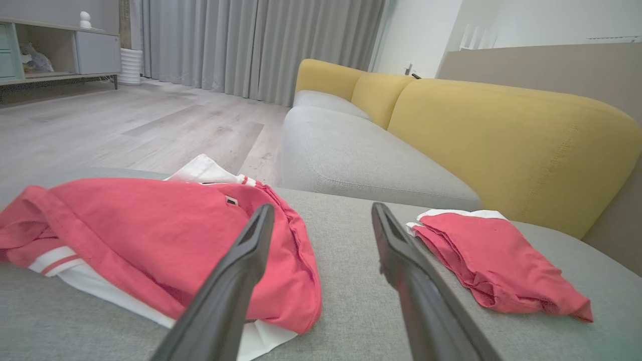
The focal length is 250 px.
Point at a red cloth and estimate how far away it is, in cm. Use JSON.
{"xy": [152, 229], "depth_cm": 17.9}
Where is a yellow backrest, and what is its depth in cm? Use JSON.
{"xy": [540, 147], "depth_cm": 63.6}
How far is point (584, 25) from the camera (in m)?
1.039
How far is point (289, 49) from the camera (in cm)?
319.7
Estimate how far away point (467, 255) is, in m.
0.277
